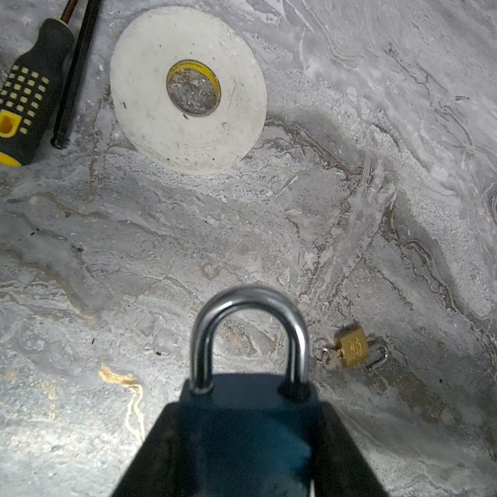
The location of the tape roll at (186, 90): how do I move the small brass padlock at (352, 348) there, using the camera's left/right, up/down and forward/back?
Answer: Left 134 mm, up 192 mm, back 20 mm.
Would a finger opening of 70 mm be wide enough for the tape roll at (186, 90)?
Answer: No.
answer left or right: which way must the thin black rod at (77, 64) move to be horizontally centred in the image?
Answer: Right.
